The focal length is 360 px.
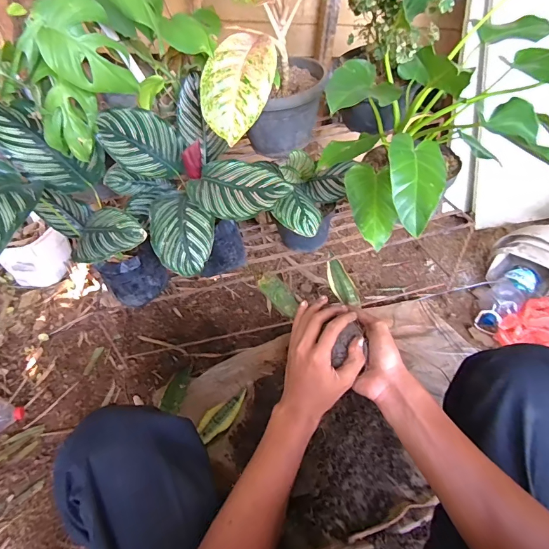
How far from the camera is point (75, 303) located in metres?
1.261

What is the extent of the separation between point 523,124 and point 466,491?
21.11 inches

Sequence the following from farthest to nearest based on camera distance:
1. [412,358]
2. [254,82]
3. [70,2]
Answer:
[412,358] > [254,82] > [70,2]

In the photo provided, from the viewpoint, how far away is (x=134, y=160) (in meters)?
0.694

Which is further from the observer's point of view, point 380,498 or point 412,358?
point 412,358

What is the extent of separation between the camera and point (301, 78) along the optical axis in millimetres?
901

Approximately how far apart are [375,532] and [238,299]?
0.720 meters

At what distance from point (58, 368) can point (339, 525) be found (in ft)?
2.973

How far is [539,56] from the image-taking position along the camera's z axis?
647mm

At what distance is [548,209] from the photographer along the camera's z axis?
4.527 ft

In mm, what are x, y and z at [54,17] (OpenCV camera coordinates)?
(-310, -362, 436)

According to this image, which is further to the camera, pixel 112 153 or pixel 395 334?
pixel 395 334

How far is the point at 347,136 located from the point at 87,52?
703 millimetres

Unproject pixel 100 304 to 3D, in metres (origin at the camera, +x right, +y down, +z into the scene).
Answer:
(-0.649, 0.106, 1.261)

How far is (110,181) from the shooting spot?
0.764 metres

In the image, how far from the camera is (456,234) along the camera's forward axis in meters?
1.406

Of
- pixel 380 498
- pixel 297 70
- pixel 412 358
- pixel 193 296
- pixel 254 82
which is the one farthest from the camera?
pixel 193 296

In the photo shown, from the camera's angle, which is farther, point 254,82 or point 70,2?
point 254,82

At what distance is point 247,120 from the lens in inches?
25.03

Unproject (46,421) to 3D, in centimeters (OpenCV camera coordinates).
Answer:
(-64.2, 40.7, 96.0)

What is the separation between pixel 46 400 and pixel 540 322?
140.9 cm

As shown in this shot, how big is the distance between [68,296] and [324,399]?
121.2 centimetres

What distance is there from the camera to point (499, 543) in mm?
378
